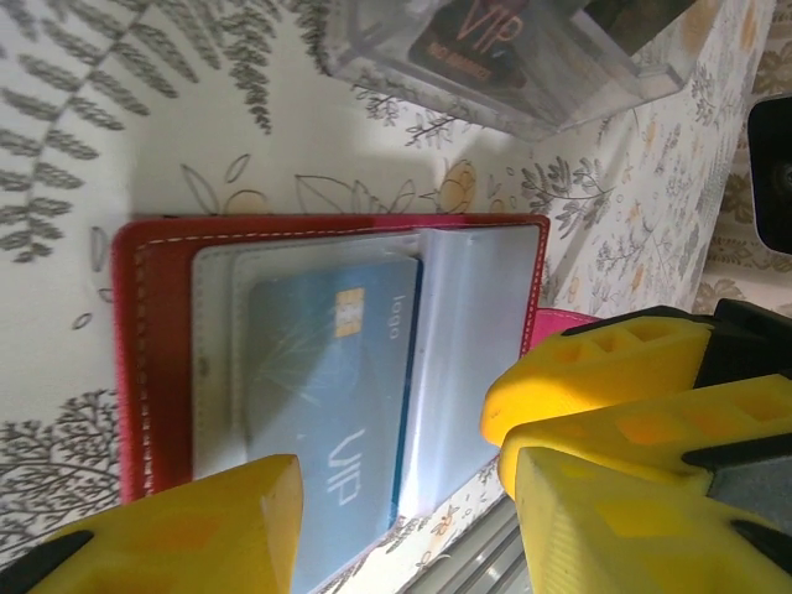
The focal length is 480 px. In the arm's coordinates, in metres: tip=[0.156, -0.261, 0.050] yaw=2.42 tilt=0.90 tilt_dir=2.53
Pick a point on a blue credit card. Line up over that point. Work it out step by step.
Blue credit card: at (328, 371)
Where the gripper would land: (314, 422)
Offset right in the image ≈ 0.006 m
Offset up in the image ≈ 0.012 m
Image right, in the arm's axes = (cos(yaw), sin(yaw)) = (cos(2.42), sin(2.42)) = (-0.751, 0.661)
Image up, in the arm's axes = (-sin(yaw), cos(yaw)) = (-0.661, -0.751)
Move = offset right × image right + offset up × image up = 0.006 × (-0.751, 0.661) + 0.012 × (-0.661, -0.751) = (-0.012, -0.005) m
Goal = tip + move = (0.156, -0.261) + (-0.012, -0.005) = (0.144, -0.266) m
Length of the move = √((-0.012)² + (-0.005)²) = 0.013 m
Already lined up (within 0.02 m)? 0.013 < 0.02, so yes
